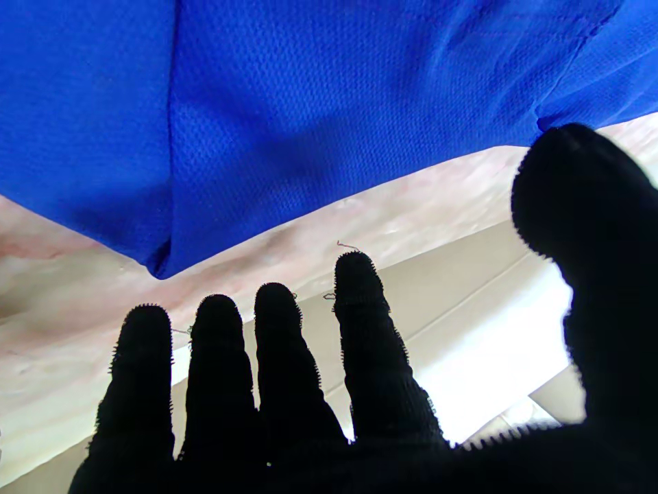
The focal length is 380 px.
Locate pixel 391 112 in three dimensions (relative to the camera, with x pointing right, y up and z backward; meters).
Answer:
(0.024, 0.052, -0.148)

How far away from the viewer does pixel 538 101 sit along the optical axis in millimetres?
186

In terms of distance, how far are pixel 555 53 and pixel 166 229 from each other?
0.170 m

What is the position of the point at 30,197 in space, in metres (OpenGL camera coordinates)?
(-0.085, 0.014, -0.098)

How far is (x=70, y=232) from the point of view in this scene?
4.74 inches

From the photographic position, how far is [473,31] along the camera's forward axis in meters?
0.132

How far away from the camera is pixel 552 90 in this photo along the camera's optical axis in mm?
185

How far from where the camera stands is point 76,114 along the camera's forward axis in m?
0.086

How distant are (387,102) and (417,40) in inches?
0.95

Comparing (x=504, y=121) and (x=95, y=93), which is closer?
(x=95, y=93)

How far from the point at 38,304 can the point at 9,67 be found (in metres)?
0.110

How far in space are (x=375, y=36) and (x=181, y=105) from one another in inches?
2.39

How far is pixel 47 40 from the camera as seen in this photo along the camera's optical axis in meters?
0.071

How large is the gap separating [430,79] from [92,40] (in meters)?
0.112

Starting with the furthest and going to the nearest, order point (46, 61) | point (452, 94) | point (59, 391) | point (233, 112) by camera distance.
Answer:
point (59, 391) → point (452, 94) → point (233, 112) → point (46, 61)

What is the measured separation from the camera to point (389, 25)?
0.370 feet

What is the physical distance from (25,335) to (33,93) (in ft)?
0.424

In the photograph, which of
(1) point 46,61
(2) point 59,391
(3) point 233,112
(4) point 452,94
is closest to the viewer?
(1) point 46,61

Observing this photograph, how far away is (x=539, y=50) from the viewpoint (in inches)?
6.13

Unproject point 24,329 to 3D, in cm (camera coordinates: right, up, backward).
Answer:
(-13.5, -3.7, -15.2)

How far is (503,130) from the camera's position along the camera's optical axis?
19.8 cm

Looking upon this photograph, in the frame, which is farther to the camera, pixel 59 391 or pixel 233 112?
pixel 59 391
